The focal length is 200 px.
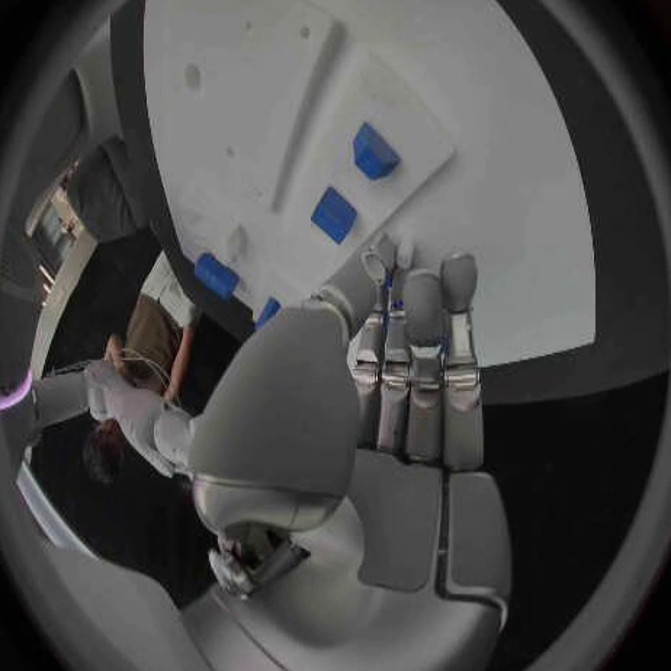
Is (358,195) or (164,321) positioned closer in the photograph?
(358,195)

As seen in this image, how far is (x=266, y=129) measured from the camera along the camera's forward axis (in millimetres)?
86

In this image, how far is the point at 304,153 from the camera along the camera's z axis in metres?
0.098

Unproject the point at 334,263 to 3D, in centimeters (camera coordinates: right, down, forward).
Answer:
(-0.1, -4.6, 15.3)

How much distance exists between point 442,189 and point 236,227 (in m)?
0.174

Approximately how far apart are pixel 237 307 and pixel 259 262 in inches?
8.08

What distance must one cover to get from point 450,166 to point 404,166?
0.92 inches

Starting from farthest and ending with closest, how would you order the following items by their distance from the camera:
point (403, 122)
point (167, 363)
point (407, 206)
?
point (167, 363)
point (407, 206)
point (403, 122)

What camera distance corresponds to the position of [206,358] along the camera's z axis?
770 millimetres

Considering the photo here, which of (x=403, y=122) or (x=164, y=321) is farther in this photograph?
(x=164, y=321)

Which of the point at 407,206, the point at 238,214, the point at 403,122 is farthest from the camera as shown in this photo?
the point at 238,214

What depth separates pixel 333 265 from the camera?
0.155 meters

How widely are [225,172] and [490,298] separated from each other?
0.210 meters

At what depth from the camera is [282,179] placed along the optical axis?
0.369ft

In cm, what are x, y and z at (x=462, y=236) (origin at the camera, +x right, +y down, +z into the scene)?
(7.3, -4.6, 9.5)

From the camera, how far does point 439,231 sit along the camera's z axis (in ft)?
0.329

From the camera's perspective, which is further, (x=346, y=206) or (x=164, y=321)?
(x=164, y=321)

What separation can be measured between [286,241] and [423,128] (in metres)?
0.127

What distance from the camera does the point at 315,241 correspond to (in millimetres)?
145

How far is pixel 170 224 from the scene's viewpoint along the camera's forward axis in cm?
24.3

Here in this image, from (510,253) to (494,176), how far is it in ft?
0.134

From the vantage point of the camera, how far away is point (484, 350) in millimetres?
154

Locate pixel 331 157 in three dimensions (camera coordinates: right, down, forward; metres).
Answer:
(-0.002, -0.075, 0.088)
